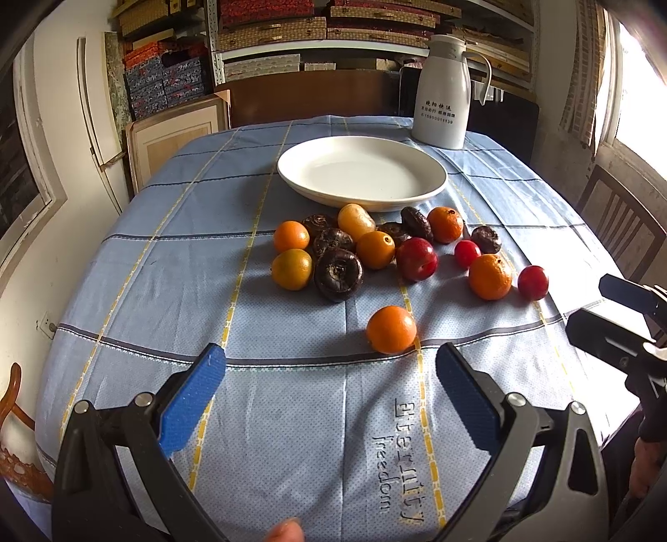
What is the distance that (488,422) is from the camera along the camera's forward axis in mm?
61

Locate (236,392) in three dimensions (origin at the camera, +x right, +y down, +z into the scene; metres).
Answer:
(-0.070, 0.086, 0.167)

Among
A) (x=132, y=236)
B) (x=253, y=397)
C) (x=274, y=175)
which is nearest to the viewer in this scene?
(x=253, y=397)

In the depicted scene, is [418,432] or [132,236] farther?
[132,236]

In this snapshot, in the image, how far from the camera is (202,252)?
0.276 meters

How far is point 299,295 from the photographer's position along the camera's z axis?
23.0cm

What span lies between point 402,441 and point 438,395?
0.043 metres

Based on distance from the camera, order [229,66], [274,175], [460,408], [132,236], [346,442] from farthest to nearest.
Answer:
[229,66] → [274,175] → [132,236] → [346,442] → [460,408]

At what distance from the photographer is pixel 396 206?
284 millimetres

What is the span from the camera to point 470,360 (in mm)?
175

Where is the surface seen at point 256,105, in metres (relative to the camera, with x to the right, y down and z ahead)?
(-0.373, -0.859, 1.043)

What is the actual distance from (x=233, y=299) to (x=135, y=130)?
1473 millimetres

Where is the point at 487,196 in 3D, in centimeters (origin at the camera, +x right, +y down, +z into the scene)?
(26.8, -13.6, 36.1)

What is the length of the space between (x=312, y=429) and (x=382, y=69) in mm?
1504

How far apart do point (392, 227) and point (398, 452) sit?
0.212 m

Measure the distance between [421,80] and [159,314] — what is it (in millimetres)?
680

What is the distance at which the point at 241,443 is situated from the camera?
5.51 inches

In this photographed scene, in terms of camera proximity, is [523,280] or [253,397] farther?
[523,280]

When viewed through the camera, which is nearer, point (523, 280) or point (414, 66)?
point (523, 280)

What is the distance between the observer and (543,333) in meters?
0.183

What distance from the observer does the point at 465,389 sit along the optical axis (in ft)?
0.259

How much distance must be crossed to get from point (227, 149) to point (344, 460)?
623 millimetres

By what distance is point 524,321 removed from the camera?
19.5 cm
